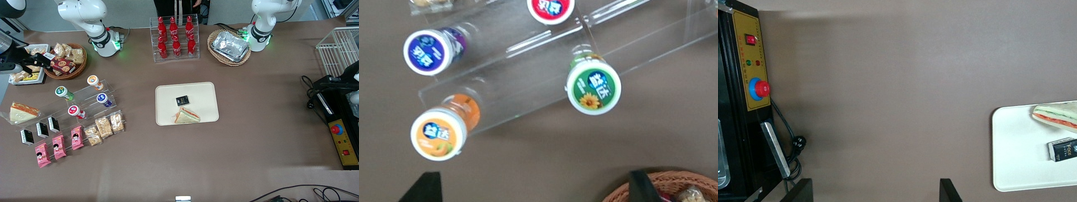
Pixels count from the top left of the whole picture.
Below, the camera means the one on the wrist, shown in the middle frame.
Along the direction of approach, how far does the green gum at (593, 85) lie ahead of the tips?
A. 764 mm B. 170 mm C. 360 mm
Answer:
B.
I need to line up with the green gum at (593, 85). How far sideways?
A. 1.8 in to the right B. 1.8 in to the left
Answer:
A.
